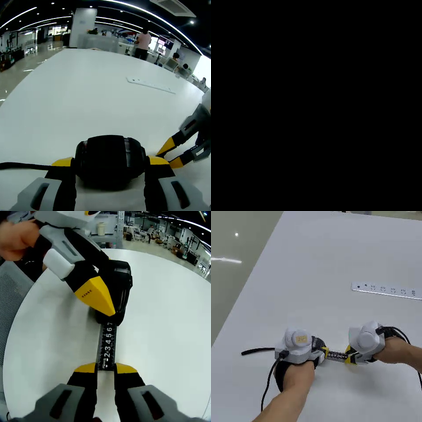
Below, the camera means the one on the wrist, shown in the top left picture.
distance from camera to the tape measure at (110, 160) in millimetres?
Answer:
~68mm
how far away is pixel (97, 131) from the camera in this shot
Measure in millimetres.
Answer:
~188mm
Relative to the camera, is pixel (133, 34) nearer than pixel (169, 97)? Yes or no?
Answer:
no
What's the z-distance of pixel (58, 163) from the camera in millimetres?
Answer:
~76mm
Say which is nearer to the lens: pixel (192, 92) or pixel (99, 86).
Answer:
pixel (99, 86)
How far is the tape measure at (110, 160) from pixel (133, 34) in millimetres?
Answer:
~6045mm
